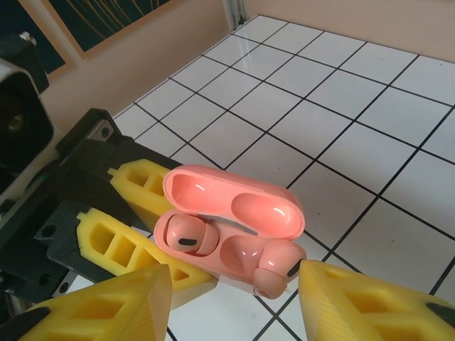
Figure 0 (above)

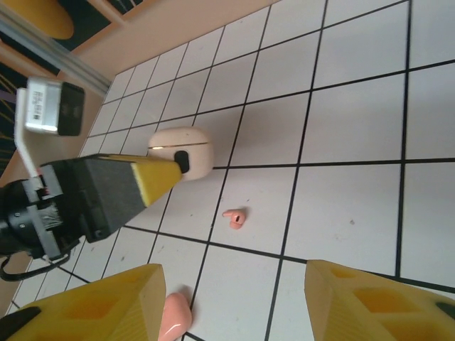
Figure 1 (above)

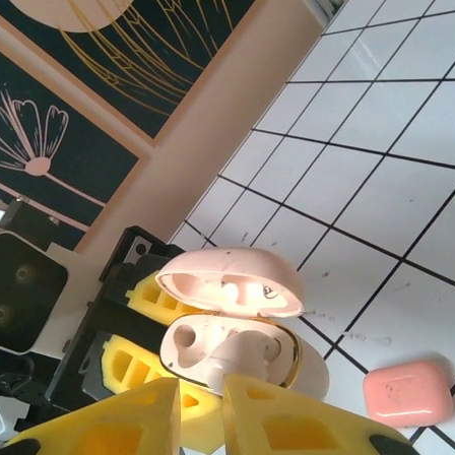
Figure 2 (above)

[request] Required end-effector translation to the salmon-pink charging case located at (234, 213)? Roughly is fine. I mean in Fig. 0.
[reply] 1mm to the right / 7mm up / 27mm forward.
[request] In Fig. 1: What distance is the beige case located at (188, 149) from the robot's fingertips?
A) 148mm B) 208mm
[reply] A) 148mm
